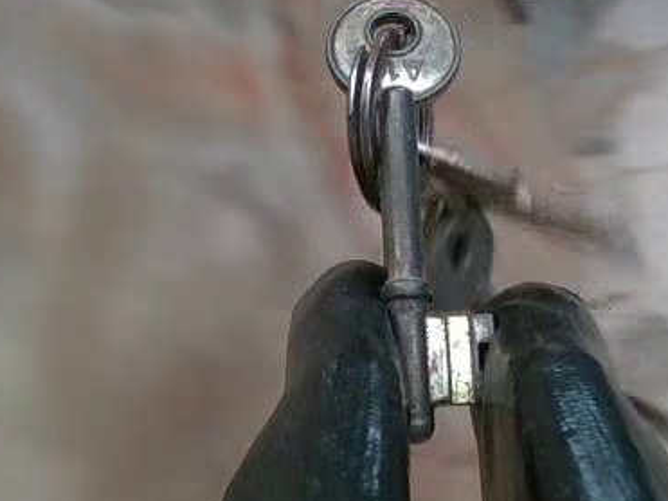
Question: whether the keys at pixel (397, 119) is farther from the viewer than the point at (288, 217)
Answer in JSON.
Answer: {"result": false}

